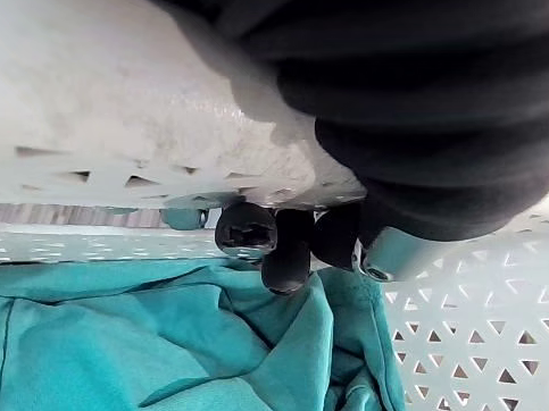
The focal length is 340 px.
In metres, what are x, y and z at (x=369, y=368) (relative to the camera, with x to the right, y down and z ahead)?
(0.048, 0.083, 0.175)

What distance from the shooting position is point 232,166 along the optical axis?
76 millimetres

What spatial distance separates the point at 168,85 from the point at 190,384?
0.434 feet

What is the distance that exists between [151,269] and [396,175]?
137 millimetres

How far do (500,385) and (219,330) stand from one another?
134 mm

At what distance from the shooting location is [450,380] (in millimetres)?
174

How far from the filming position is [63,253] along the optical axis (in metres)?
0.127

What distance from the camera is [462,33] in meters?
0.042

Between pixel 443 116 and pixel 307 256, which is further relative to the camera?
pixel 307 256

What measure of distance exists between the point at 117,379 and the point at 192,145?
11.6 centimetres

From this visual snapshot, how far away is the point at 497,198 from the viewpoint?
6.4cm

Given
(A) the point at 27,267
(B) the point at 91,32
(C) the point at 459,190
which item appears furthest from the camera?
(A) the point at 27,267

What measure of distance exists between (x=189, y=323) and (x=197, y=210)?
82mm

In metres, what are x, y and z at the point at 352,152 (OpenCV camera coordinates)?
(0.014, -0.010, 0.065)

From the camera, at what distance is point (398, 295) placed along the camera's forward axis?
0.622ft

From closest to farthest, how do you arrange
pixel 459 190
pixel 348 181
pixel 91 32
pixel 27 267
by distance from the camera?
pixel 91 32 → pixel 459 190 → pixel 348 181 → pixel 27 267

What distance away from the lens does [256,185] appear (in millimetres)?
91

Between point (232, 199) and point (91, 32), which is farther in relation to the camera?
point (232, 199)

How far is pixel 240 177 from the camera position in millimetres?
83

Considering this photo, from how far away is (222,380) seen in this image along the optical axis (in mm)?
146

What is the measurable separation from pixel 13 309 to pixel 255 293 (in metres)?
0.112

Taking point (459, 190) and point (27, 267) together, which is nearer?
point (459, 190)

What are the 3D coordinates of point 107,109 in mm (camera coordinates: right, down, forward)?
(-26, -15, 52)
